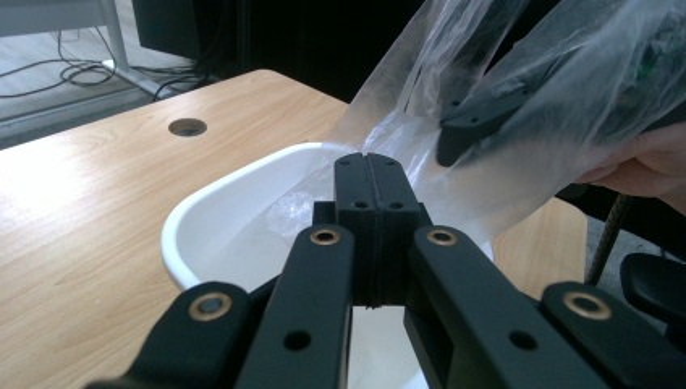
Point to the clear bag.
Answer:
[518, 106]

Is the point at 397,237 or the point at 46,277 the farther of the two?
the point at 46,277

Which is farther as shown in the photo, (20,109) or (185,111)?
(20,109)

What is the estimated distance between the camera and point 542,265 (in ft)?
1.288

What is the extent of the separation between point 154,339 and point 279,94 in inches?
23.25

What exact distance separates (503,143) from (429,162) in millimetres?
35

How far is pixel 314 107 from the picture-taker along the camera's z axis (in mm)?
588

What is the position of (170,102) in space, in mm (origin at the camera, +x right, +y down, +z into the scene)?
(-257, -137, 521)

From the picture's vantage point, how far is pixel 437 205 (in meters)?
0.173

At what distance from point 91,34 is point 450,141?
2.567 meters

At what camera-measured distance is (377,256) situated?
9.0 cm

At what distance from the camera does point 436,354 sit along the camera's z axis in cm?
7.1

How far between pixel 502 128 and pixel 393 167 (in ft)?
0.250

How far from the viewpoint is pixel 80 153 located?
1.317ft

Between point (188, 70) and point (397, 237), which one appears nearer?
point (397, 237)

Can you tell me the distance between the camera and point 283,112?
0.557 metres

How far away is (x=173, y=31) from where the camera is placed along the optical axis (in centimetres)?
170.9

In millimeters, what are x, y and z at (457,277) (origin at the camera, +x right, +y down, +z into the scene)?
(21, 15, 65)
